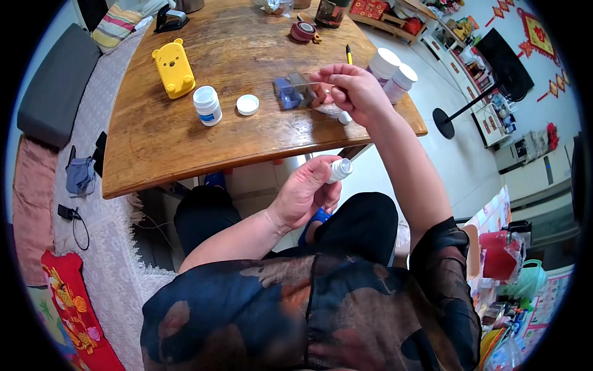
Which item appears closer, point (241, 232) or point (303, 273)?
point (303, 273)

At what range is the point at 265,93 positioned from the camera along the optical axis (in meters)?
0.337

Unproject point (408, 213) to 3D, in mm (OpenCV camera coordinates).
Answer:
(196, 58, 287)

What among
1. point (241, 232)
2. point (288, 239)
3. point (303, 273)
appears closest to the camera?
point (303, 273)

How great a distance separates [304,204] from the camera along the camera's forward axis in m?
0.269

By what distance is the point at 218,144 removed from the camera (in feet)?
0.965

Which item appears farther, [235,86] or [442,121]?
[442,121]

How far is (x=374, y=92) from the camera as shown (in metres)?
0.233

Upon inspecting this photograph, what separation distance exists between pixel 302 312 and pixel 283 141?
0.264 meters

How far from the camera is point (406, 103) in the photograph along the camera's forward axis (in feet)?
1.349

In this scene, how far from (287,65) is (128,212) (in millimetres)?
681

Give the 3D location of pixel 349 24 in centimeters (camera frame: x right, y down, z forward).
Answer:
(19.4, -56.5, 49.9)

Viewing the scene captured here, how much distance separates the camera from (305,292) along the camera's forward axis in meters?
0.225

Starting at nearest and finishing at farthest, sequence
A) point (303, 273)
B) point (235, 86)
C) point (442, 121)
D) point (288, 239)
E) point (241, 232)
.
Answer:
point (303, 273) → point (241, 232) → point (235, 86) → point (288, 239) → point (442, 121)

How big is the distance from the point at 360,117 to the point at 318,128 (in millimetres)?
84

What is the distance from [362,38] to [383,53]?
0.333m

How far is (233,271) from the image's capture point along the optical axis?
0.740 feet

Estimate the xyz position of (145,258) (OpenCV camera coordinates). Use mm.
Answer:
(-535, 278, 472)

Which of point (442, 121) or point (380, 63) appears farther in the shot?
point (442, 121)

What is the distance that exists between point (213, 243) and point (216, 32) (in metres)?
0.531

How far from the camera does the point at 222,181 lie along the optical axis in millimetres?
828

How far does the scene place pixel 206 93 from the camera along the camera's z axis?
0.247 metres

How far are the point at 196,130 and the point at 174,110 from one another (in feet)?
0.250
